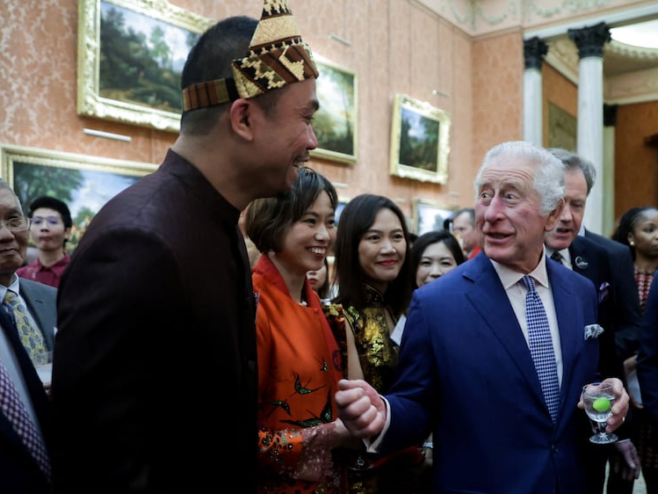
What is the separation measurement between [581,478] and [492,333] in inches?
22.7

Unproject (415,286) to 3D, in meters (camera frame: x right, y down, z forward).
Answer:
(0.56, 0.26, 3.54)

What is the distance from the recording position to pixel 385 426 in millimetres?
1746

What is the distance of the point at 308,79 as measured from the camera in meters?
1.30

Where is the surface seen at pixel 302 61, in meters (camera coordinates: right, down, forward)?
(-0.06, -0.43, 1.27)

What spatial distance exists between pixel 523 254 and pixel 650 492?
2.25 metres

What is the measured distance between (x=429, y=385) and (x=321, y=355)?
0.42m

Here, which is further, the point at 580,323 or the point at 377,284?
the point at 377,284

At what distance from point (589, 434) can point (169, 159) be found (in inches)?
66.7

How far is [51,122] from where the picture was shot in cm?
516

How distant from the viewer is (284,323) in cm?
202

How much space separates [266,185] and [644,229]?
4.32 m

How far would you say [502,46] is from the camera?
11637 millimetres

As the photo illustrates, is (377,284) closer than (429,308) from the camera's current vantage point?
No

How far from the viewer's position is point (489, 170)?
2.09 meters

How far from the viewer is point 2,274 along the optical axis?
8.95ft

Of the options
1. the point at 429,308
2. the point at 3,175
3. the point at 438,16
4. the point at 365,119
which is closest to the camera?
the point at 429,308

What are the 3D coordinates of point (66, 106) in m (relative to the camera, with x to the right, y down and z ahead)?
(-2.54, -1.36, 5.27)

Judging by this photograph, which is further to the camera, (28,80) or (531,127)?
(531,127)

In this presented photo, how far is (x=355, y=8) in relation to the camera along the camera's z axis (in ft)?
29.4

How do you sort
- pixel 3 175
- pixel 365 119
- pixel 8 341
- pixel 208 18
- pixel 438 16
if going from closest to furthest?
pixel 8 341 < pixel 3 175 < pixel 208 18 < pixel 365 119 < pixel 438 16

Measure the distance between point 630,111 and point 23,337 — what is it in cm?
1703

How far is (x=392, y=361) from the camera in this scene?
2644 millimetres
